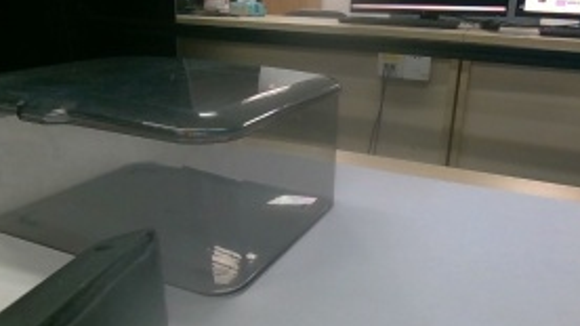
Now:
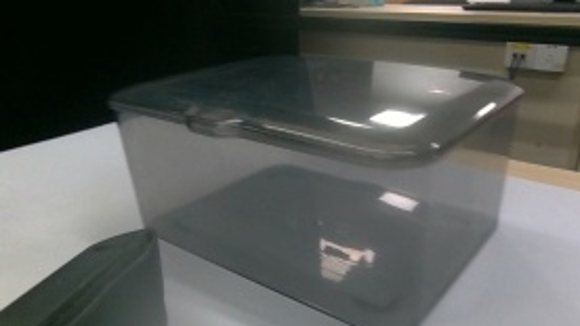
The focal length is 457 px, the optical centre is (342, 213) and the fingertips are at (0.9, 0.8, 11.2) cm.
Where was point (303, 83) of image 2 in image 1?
[140, 77]
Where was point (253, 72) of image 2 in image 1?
[96, 69]
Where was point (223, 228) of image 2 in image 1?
[68, 216]
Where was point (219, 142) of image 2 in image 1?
[51, 130]
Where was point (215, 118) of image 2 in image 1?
[44, 108]
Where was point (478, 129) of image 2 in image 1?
[286, 113]
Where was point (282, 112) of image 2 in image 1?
[111, 101]
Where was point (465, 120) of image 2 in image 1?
[277, 106]
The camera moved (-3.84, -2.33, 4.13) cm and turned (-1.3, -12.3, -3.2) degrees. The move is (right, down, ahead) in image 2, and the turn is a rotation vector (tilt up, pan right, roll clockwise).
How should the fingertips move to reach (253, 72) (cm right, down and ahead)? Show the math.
Same point in image 1: (96, 69)
Lens distortion: small
Without the rotation = (96, 69) rotated by (1.3, 12.3, 3.2) degrees = (217, 60)
Shift in x = 217 - 253 = -36 px
Pixels from centre = 217 - 342 = -125 px
Depth = (focal length · move right - pixels from centre · move ahead) / shift = (457 · (-3.84) - (-125) · 4.13) / (-36) = (-1754.88 - (-516.25)) / (-36) = -1238.63 / (-36) = 34.4 cm
Right of the camera = (x - centre x) · depth / focal length = (253 - 342) · 34.4 / 457 = -6.7 cm
Down from the camera = (y - centre y) · depth / focal length = (72 - 213) · 34.4 / 457 = -10.6 cm
From the fingertips = (right, down, depth) - fingertips = (-6.7, -10.6, 34.4) - (0.9, 0.8, 11.2) = (-7.6, -11.4, 23.2) cm
Would closing now pinch that exact spot? no
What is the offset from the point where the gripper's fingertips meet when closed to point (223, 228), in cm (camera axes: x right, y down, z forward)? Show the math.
Same point in image 1: (68, 216)
Lens distortion: small, but the shift is too small to rely on once the turn is undone
Estimated depth ≈ 28.5 cm
Right of the camera = (x - centre x) · depth / focal length = (223 - 342) · 28.5 / 457 = -7.4 cm
Down from the camera = (y - centre y) · depth / focal length = (228 - 213) · 28.5 / 457 = 0.9 cm
From the fingertips = (right, down, depth) - fingertips = (-7.4, 0.9, 28.5) - (0.9, 0.8, 11.2) = (-8.3, 0.1, 17.3) cm
Would closing now pinch that exact spot? no
